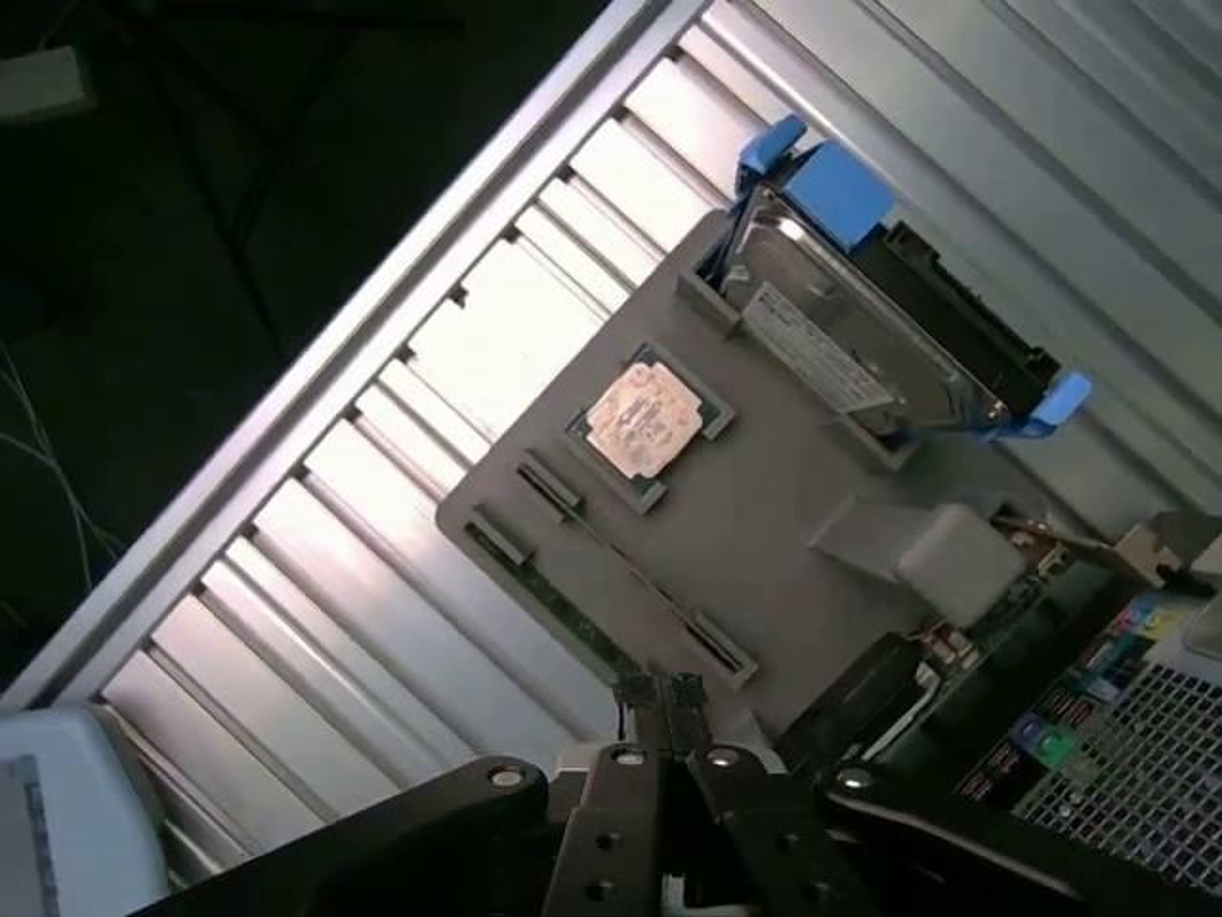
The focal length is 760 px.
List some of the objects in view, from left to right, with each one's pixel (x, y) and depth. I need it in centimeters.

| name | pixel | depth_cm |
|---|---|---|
| light blue plastic device | [79, 816] | 34.8 |
| CPU processor chip | [642, 423] | 34.8 |
| gray plastic tray | [734, 524] | 35.8 |
| black plastic part | [856, 709] | 29.8 |
| hard drive | [879, 333] | 22.6 |
| black plastic part | [896, 260] | 21.2 |

